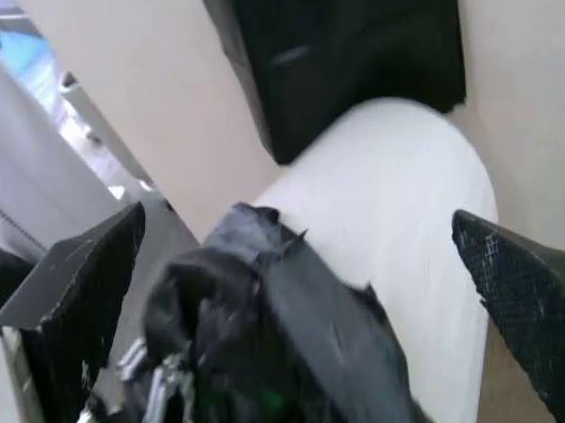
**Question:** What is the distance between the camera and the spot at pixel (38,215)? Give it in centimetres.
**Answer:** 105.5 cm

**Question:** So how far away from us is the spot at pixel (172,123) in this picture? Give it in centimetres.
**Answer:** 60.2 cm

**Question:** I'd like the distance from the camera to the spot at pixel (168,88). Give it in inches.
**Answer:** 21.5 in

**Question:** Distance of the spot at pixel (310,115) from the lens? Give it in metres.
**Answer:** 0.429 m

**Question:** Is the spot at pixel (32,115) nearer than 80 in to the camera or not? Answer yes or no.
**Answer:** Yes

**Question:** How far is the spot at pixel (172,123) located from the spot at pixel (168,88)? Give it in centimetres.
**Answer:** 6.4 cm

